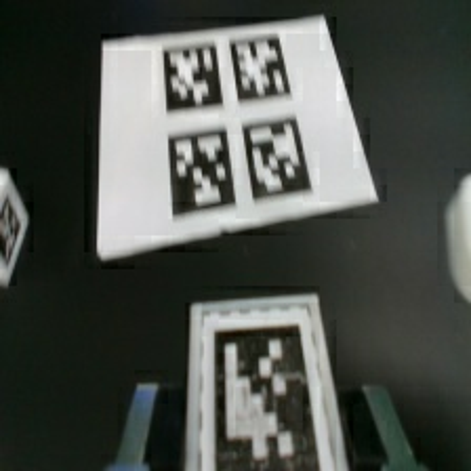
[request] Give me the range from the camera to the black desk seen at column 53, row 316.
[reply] around 0.213 m
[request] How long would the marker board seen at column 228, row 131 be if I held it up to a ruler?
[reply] around 0.211 m
